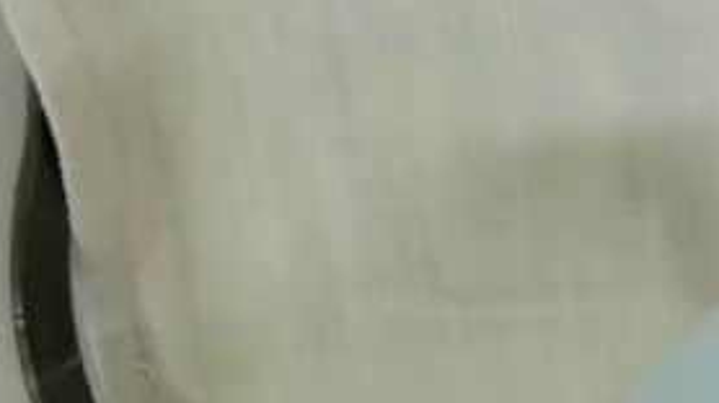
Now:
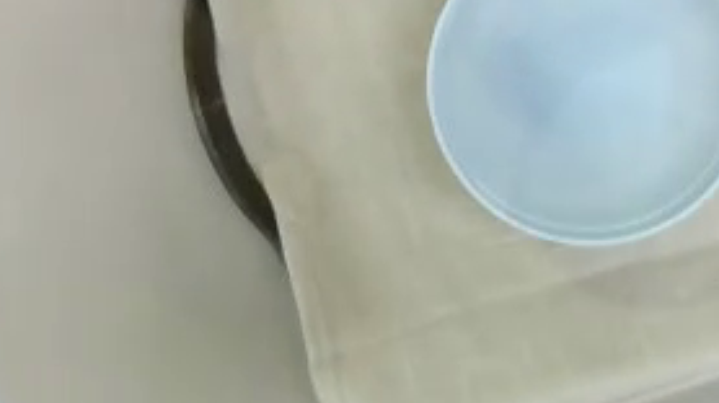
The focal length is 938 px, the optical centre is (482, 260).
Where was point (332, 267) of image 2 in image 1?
out of view
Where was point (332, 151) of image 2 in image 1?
out of view
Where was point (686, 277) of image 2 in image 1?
out of view
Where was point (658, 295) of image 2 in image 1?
out of view
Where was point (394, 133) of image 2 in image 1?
out of view
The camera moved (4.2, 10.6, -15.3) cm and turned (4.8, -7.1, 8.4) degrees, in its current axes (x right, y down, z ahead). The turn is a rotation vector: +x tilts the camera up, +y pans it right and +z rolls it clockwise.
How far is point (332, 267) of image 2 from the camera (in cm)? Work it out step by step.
Same point in image 1: out of view, so can't triangulate
Estimated depth ~ 37.3 cm
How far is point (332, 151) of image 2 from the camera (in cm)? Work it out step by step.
Same point in image 1: out of view, so can't triangulate
Estimated depth ~ 36.2 cm
